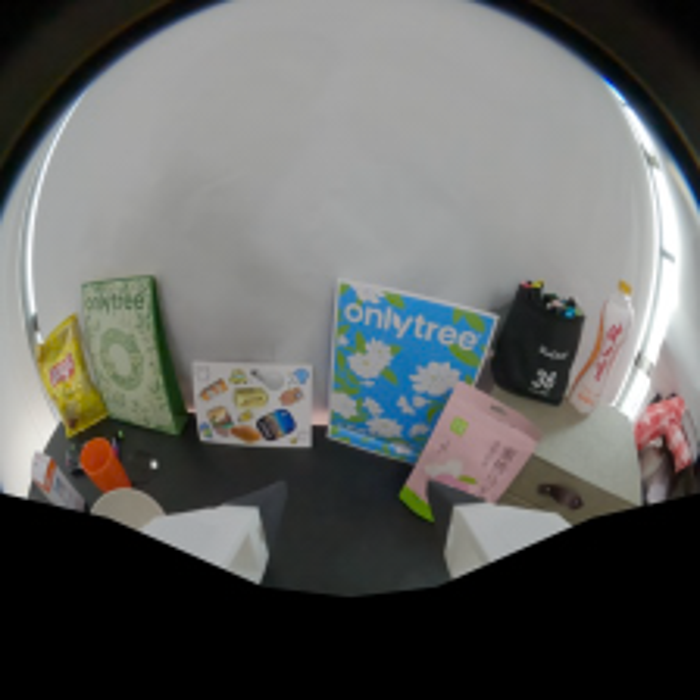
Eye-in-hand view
**Question:** The surface at (398, 495) is further than the surface at (329, 554) by how much, in centimetres? No need to be exact. Digits only.
**Answer:** 10

**Question:** The surface at (514, 304) is further than the surface at (354, 570) by how much, in centimetres? No need to be exact. Digits only.
**Answer:** 8

**Question:** The surface at (551, 270) is further than the surface at (551, 201) by how much, in centimetres? No need to be exact. Digits only.
**Answer:** 7

**Question:** Tell me the distance between the camera and the surface at (267, 292). In centimetres, please. No need to be exact. Digits only.
**Answer:** 36

